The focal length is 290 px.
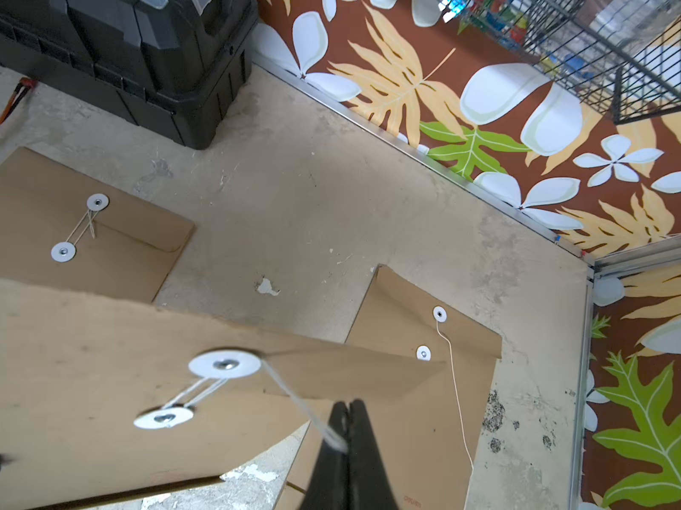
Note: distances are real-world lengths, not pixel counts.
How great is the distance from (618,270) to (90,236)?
0.92 m

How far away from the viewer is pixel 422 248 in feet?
1.61

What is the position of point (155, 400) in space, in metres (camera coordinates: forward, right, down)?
(0.116, -0.074, 0.054)

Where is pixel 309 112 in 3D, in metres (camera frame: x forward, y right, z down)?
(0.512, -0.054, -0.238)

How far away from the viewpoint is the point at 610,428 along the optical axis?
48.6cm

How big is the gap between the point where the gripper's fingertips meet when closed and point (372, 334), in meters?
0.34

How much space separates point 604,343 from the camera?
0.56 m

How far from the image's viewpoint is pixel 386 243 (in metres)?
0.48

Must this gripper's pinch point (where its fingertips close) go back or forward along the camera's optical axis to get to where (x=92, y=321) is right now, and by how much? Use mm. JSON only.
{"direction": "back", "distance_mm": 21}

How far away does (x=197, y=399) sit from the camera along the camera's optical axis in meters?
0.12

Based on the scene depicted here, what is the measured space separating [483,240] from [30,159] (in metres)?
0.69

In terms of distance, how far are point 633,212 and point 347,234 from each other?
0.50m

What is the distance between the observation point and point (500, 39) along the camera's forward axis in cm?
25.2

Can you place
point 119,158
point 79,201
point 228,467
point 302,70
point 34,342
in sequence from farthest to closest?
1. point 302,70
2. point 119,158
3. point 79,201
4. point 228,467
5. point 34,342

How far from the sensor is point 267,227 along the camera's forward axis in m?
0.44

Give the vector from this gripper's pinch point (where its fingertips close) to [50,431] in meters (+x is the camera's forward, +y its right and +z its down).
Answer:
(0.022, -0.119, 0.016)

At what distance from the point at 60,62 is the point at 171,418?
418 millimetres

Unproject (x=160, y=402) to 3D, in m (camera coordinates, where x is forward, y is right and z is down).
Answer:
(0.119, -0.074, 0.057)

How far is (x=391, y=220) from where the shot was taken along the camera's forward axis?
491 millimetres

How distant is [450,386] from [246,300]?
32.5 cm

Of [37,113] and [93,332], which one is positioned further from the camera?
[37,113]

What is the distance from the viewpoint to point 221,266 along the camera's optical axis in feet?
1.33

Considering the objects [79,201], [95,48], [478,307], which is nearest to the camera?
[95,48]

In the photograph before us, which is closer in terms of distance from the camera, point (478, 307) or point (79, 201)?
point (79, 201)

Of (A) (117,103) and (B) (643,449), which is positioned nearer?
(A) (117,103)

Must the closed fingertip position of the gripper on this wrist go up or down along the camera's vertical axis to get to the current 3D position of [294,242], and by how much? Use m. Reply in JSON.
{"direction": "up", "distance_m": 0.068}

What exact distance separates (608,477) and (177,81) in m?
0.82
